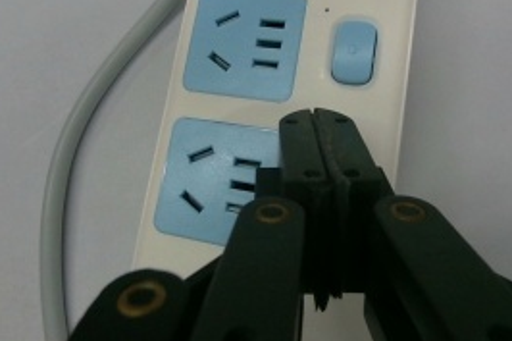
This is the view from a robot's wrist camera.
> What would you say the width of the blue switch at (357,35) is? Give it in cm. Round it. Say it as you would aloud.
one centimetre
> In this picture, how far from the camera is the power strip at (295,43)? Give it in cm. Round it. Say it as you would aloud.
twelve centimetres
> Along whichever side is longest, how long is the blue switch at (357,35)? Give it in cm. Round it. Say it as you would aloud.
two centimetres
